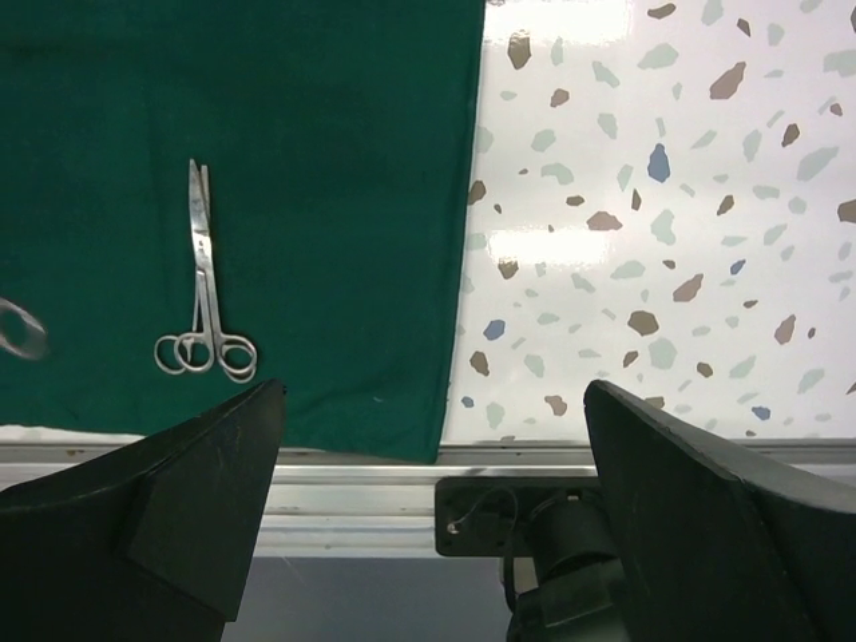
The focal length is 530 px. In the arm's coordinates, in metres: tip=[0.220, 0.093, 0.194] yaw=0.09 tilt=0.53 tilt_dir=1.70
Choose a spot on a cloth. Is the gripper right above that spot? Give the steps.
Cloth: pixel (325, 110)
Spot straight below the gripper: (442, 255)
Gap right in the image ~ -0.066 m
Gap up in the image ~ 0.082 m
Image right, in the arm's axes = (cos(yaw), sin(yaw)) = (cos(0.09), sin(0.09)) = (0.996, 0.090)
Image up, in the arm's axes = (-sin(yaw), cos(yaw)) = (-0.090, 0.996)
Move = gap right * image right + gap up * image up = -0.066 * (0.996, 0.090) + 0.082 * (-0.090, 0.996) = (-0.073, 0.076) m
New position = tip + move = (0.220, 0.093) + (-0.073, 0.076) = (0.147, 0.169) m
Length of the move = sqrt((-0.073)**2 + 0.076**2) = 0.105 m
Lined up (within 0.02 m)? 0.105 >= 0.02, so no
